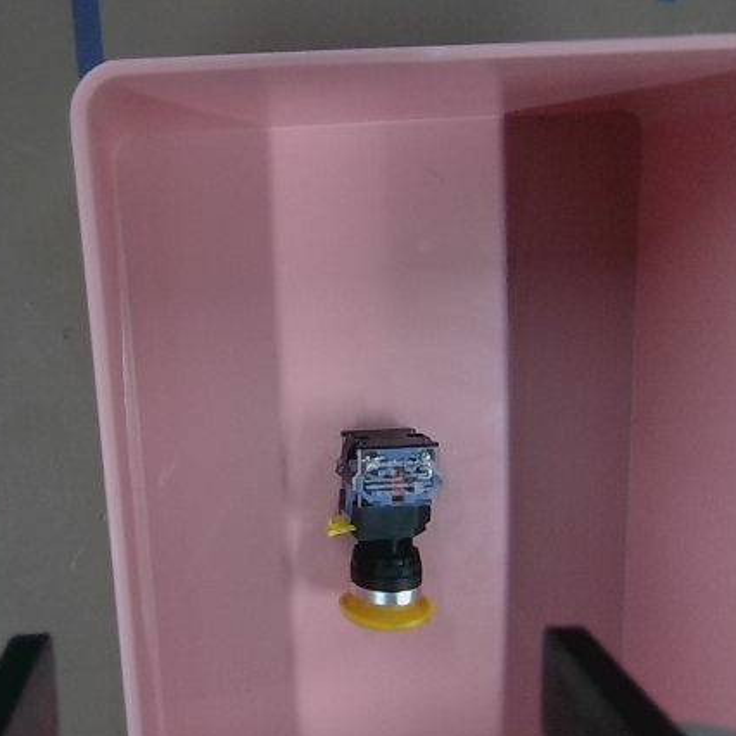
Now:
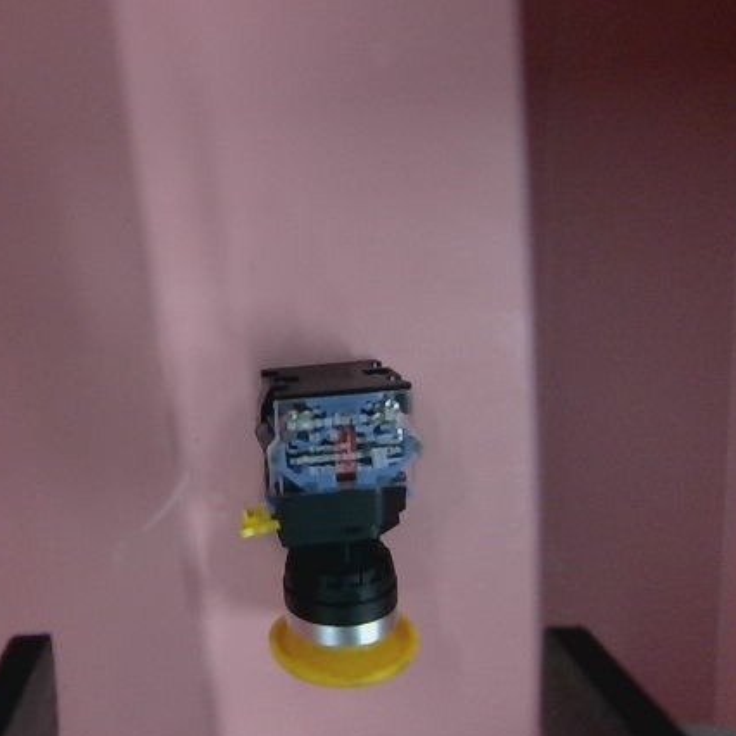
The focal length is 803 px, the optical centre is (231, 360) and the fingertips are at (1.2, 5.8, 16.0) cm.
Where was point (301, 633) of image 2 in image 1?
[361, 597]
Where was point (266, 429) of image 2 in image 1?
[345, 468]
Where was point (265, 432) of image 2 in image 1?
[344, 470]
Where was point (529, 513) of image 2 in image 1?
[503, 529]
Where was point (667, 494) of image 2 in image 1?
[589, 520]
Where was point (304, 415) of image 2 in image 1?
[375, 459]
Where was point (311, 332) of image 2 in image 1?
[372, 410]
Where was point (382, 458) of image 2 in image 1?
[419, 488]
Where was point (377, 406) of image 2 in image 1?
[418, 456]
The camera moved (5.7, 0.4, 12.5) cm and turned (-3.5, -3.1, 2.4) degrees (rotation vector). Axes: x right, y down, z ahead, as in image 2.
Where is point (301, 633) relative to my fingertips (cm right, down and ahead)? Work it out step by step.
Same point in image 1: (361, 597)
Lens distortion: small
Without the rotation = (361, 597) rotated by (3.5, 3.1, -2.4) degrees = (412, 540)
Disparity in x = 412 - 301 = 111 px
Pixels from centre = 412 - 231 = 181 px
Depth = (focal length * move right - pixels from centre * move ahead) / disparity = (803 * 5.7 - 181 * 12.5) / 111 = (4577.1 - 2262.5) / 111 = 2314.6 / 111 = 20.9 cm
Right of the camera = (x - centre x) * depth / focal length = (301 - 231) * 20.9 / 803 = 1.8 cm
Down from the camera = (y - centre y) * depth / focal length = (633 - 360) * 20.9 / 803 = 7.1 cm
From the fingertips = (right, down, depth) - fingertips = (1.8, 7.1, 20.9) - (1.2, 5.8, 16.0) = (0.6, 1.3, 4.9) cm
Between the fingers? no
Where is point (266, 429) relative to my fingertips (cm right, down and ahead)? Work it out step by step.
Same point in image 1: (345, 468)
Lens distortion: small
Without the rotation = (345, 468) rotated by (3.5, 3.1, -2.4) degrees = (392, 413)
Disparity in x = 392 - 266 = 126 px
Pixels from centre = 392 - 231 = 161 px
Depth = (focal length * move right - pixels from centre * move ahead) / disparity = (803 * 5.7 - 161 * 12.5) / 126 = (4577.1 - 2012.5) / 126 = 2564.6 / 126 = 20.4 cm
Right of the camera = (x - centre x) * depth / focal length = (266 - 231) * 20.4 / 803 = 0.9 cm
Down from the camera = (y - centre y) * depth / focal length = (429 - 360) * 20.4 / 803 = 1.8 cm
From the fingertips = (right, down, depth) - fingertips = (0.9, 1.8, 20.4) - (1.2, 5.8, 16.0) = (-0.3, -4.0, 4.4) cm
Between the fingers? no
